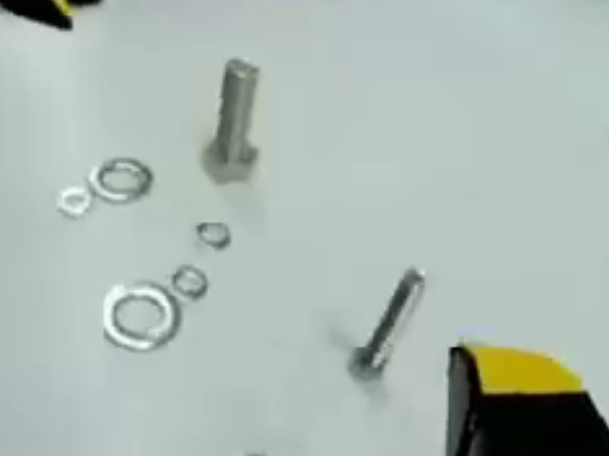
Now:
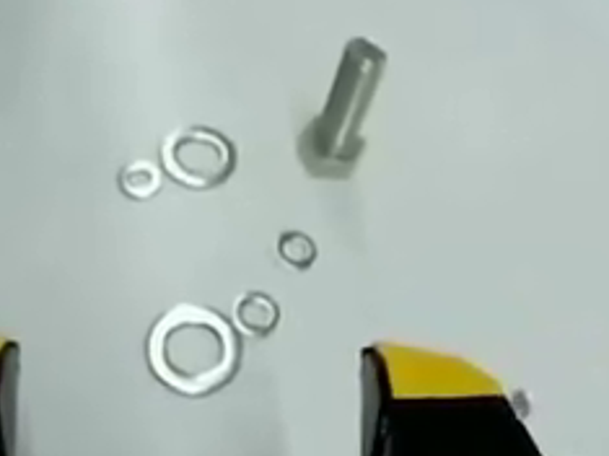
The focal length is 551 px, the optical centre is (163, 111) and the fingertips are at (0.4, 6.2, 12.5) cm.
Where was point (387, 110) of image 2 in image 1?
[274, 123]
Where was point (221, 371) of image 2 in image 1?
[165, 328]
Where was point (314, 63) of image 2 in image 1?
[204, 93]
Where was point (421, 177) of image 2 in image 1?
[315, 176]
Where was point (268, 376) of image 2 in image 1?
[202, 337]
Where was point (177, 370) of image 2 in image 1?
[127, 332]
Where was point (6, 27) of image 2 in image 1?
out of view
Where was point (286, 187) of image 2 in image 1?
[196, 193]
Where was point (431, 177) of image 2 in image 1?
[324, 176]
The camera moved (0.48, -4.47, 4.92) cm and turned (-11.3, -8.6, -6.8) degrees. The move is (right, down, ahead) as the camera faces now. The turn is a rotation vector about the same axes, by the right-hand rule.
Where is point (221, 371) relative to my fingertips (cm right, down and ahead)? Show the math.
Match in image 1: (165, 328)
Lens distortion: large, but it mostly cancels out here
Corrected for the turn = (165, 328) rotated by (11.3, 8.6, 6.8) degrees = (228, 215)
Disparity in y = 215 - 371 = -156 px
Pixels from centre = 215 - 111 = 104 px
Depth = (focal length * move down - pixels from centre * move ahead) / disparity = (551 * (-4.47) - 104 * 4.92) / (-156) = (-2462.97 - 511.68) / (-156) = -2974.65 / (-156) = 19.1 cm
Right of the camera ≈ 2.2 cm
Down from the camera ≈ 9.9 cm
Offset = (right, down, depth) - fingertips = (2.2, 9.9, 19.1) - (0.4, 6.2, 12.5) = (1.8, 3.7, 6.6) cm
Between the fingers? no
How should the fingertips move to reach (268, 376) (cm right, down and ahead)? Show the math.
Match in image 1: (202, 337)
Lens distortion: too large to triangulate
Depth ≈ 18.6 cm
Right of the camera ≈ 3.9 cm
Down from the camera ≈ 9.9 cm
Offset = (right, down, depth) - fingertips = (3.9, 9.9, 18.6) - (0.4, 6.2, 12.5) = (3.5, 3.7, 6.1) cm
Between the fingers? no
